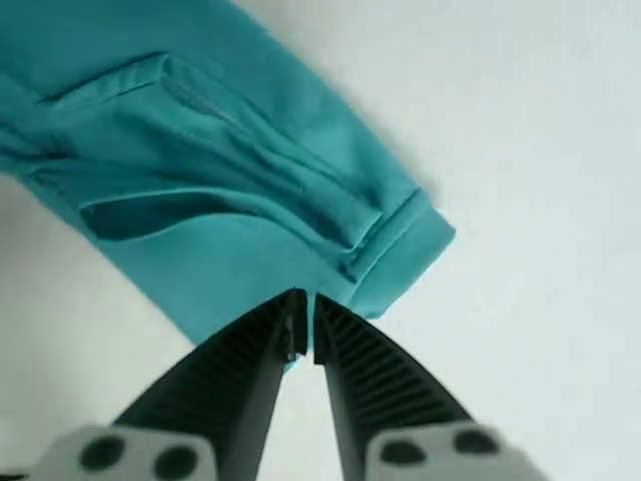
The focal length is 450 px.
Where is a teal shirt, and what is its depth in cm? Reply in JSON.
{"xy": [161, 124], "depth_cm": 17.9}
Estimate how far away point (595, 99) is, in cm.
18.7
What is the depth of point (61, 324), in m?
0.218
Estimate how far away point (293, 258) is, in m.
0.199
